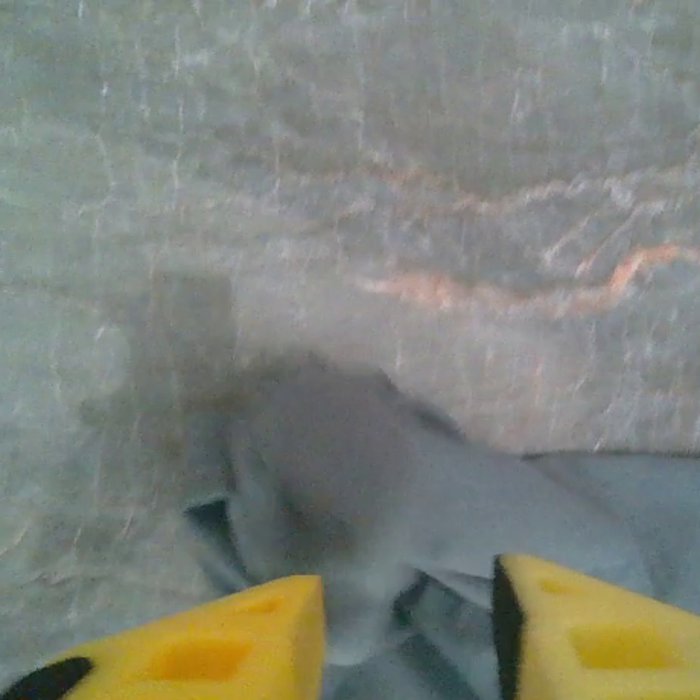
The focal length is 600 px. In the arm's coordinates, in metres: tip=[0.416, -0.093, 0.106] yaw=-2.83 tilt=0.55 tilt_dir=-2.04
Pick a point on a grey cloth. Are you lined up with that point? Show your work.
Grey cloth: pixel (356, 487)
Spot straight below the gripper: (303, 481)
Error right in the image: about 0.014 m
Error up in the image: about -0.003 m
Image right, in the arm's axes = (cos(yaw), sin(yaw)) = (cos(-2.83), sin(-2.83)) = (-0.952, -0.307)
Image up, in the arm's axes = (-sin(yaw), cos(yaw)) = (0.307, -0.952)
Move = error right * image right + error up * image up = 0.014 * (-0.952, -0.307) + (-0.003) * (0.307, -0.952) = (-0.014, -0.001) m
Target = tip + move = (0.416, -0.093) + (-0.014, -0.001) = (0.402, -0.094) m
Distance to move = sqrt((-0.014)^2 + (-0.001)^2) = 0.014 m
Lined up (within 0.02 m)? 0.014 < 0.02, so yes
